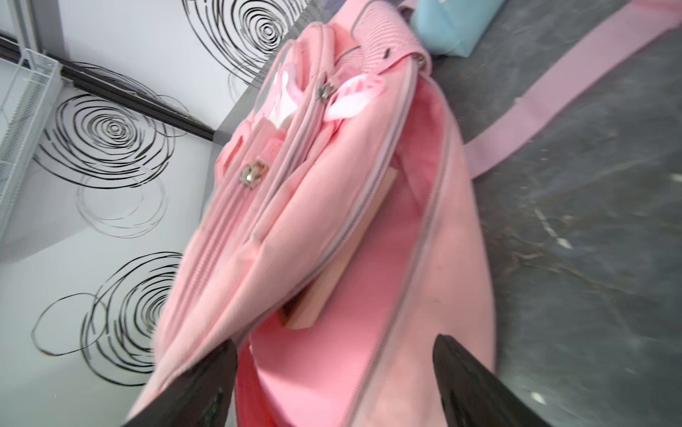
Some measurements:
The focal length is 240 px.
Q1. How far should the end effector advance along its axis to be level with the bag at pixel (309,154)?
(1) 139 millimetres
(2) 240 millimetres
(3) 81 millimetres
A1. (3)

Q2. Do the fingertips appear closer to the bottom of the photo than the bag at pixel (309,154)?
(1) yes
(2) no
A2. (1)

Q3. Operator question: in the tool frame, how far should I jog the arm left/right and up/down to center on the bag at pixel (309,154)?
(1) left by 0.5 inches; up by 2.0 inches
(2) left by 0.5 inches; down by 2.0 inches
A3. (1)

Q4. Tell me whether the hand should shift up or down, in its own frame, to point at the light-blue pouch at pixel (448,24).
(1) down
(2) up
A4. (2)

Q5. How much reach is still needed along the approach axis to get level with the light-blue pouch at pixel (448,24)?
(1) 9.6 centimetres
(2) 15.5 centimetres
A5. (2)

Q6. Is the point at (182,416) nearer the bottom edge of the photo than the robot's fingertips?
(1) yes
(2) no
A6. (1)

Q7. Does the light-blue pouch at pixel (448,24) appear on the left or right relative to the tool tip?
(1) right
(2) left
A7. (1)

